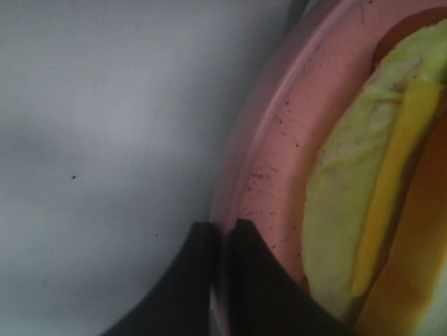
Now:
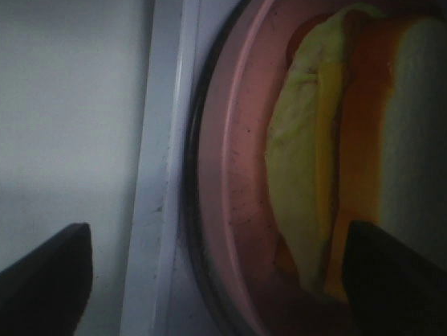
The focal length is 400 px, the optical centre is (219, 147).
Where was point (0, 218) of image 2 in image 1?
[129, 148]
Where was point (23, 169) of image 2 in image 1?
[157, 114]
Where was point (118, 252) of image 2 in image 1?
[203, 206]
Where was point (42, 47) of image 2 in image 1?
[201, 18]
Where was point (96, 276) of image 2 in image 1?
[181, 220]
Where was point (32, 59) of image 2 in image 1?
[191, 26]
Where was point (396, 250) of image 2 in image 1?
on the gripper
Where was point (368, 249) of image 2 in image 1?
on the gripper
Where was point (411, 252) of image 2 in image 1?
on the gripper
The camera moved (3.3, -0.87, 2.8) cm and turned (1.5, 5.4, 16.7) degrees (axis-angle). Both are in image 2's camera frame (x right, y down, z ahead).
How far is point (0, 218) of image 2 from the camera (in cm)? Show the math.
In image 1: (129, 148)
Lens distortion: small
Corrected for the turn = (129, 148) rotated by (-1.5, -5.4, -16.7) degrees = (95, 191)
Parallax in x = 95 - 0 = 95 px
Pixels from centre = 95 - 219 = -124 px
Depth = (focal length * move right - pixels from centre * move ahead) / parallax = (400 * 3.3 - (-124) * 2.8) / 95 = (1320 - (-347.2)) / 95 = 1667.2 / 95 = 17.5 cm
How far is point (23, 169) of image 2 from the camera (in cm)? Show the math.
In image 1: (157, 114)
Lens distortion: small
Corrected for the turn = (157, 114) rotated by (-1.5, -5.4, -16.7) degrees = (113, 149)
Parallax in x = 113 - 23 = 90 px
Pixels from centre = 113 - 219 = -106 px
Depth = (focal length * move right - pixels from centre * move ahead) / parallax = (400 * 3.3 - (-106) * 2.8) / 90 = (1320 - (-296.8)) / 90 = 1616.8 / 90 = 18.0 cm
